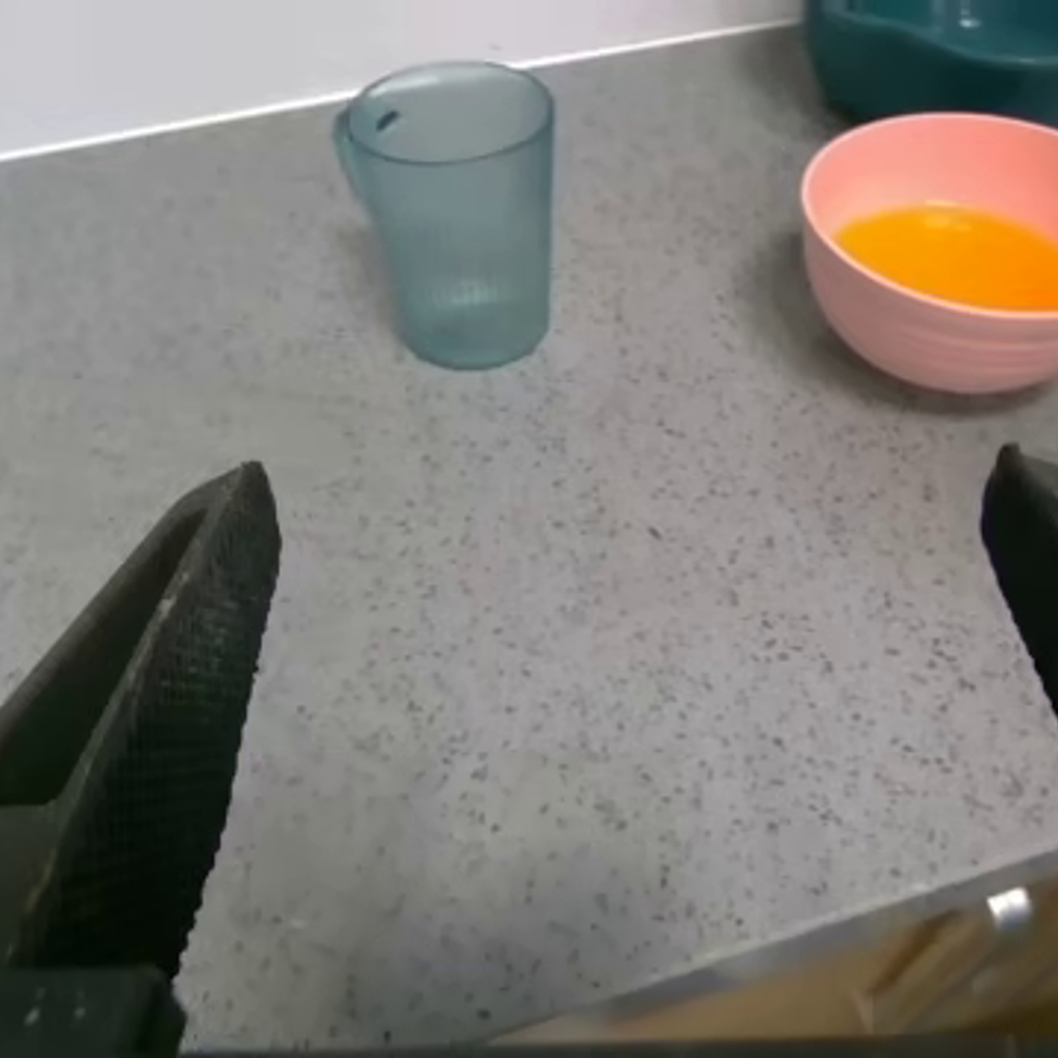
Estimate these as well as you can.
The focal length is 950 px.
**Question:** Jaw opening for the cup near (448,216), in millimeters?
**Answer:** 74 millimeters

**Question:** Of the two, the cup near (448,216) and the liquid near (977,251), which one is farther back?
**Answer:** the liquid

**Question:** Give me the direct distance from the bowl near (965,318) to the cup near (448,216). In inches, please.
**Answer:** 8 inches

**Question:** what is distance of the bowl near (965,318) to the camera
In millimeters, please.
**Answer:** 345 millimeters

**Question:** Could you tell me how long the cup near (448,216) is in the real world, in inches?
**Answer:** 5 inches

